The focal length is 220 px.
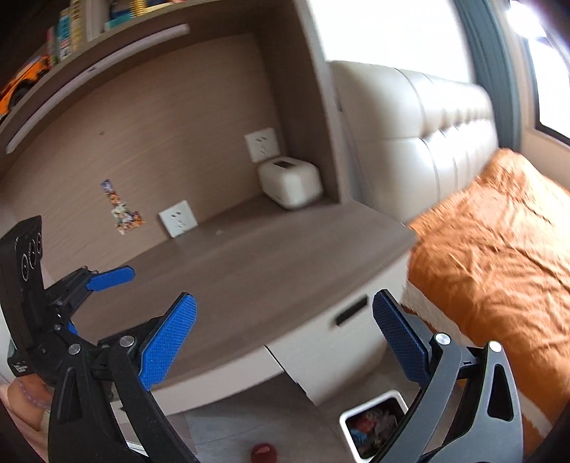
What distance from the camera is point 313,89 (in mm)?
377

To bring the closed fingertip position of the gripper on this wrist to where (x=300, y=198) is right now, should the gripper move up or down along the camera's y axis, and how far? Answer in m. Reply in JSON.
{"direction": "up", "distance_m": 0.121}

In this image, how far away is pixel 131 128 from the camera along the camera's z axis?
40.4 cm

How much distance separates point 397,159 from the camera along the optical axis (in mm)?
583

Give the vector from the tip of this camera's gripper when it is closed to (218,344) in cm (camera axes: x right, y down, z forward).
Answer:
(-9.4, 11.8, 14.0)

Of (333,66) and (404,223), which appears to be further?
(404,223)

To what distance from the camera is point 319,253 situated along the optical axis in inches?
15.01

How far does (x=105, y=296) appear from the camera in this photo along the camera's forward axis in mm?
419

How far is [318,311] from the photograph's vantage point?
291mm

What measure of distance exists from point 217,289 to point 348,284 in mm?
220

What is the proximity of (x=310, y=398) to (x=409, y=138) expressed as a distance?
900mm

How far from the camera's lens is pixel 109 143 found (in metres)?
0.39

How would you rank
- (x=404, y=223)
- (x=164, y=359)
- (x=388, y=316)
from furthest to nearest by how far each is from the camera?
(x=404, y=223), (x=388, y=316), (x=164, y=359)

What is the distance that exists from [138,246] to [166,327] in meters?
0.60

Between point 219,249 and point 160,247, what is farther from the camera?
point 160,247

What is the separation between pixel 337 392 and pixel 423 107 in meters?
1.12

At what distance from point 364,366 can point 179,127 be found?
94.3 centimetres

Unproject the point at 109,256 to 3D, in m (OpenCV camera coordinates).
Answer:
(-0.531, 0.069, 0.504)

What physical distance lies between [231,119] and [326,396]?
0.97 m

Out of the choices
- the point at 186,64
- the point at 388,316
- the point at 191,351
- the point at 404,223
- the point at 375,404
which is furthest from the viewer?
the point at 404,223

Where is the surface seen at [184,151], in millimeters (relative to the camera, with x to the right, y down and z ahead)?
(-260, -214, 501)

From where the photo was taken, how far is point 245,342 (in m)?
0.27

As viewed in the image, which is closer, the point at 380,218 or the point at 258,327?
the point at 258,327

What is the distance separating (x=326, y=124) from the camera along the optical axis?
0.40m

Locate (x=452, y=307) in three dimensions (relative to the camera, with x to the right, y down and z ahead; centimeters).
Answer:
(50.3, 21.9, 48.2)

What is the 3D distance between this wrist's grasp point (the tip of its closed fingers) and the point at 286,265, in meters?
0.25

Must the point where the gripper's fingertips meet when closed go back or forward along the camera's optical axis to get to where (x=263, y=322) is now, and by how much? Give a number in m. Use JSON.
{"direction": "forward", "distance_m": 0.158}
